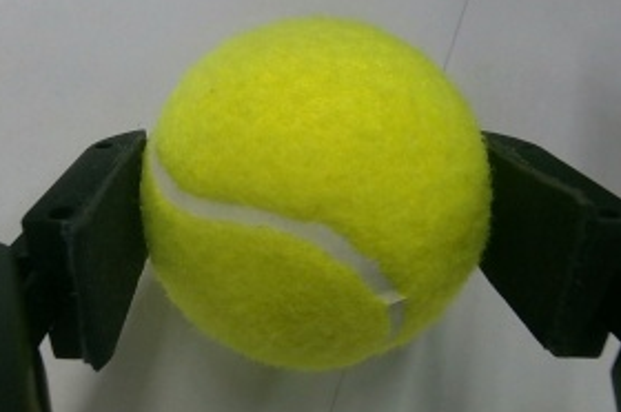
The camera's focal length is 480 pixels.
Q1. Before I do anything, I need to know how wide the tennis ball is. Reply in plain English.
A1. Maybe 6.0 cm.

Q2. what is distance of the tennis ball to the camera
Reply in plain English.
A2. That's 6.9 cm.

